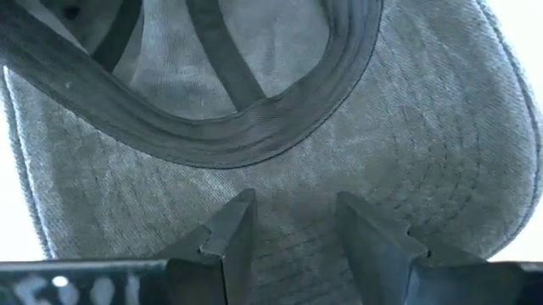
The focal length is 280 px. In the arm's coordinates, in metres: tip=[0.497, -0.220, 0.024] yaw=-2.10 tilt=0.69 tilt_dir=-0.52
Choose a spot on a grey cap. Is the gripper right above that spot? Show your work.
Grey cap: at (280, 169)
Going straight down, the gripper lands at: (299, 202)
Error right in the picture ≈ -0.007 m
Error up in the picture ≈ 0.012 m
Picture right, in the arm's axes = (cos(yaw), sin(yaw)) = (cos(-2.10), sin(-2.10)) = (-0.505, -0.863)
Picture up, in the arm's axes = (-sin(yaw), cos(yaw)) = (0.863, -0.505)
Move = error right · picture right + error up · picture up = -0.007 · (-0.505, -0.863) + 0.012 · (0.863, -0.505) = (0.014, 0.000) m
Target = tip + move = (0.497, -0.220) + (0.014, 0.000) = (0.511, -0.220) m
Length of the move = √(0.014² + 0.000²) = 0.014 m
Lined up (within 0.02 m)? 0.014 < 0.02, so yes
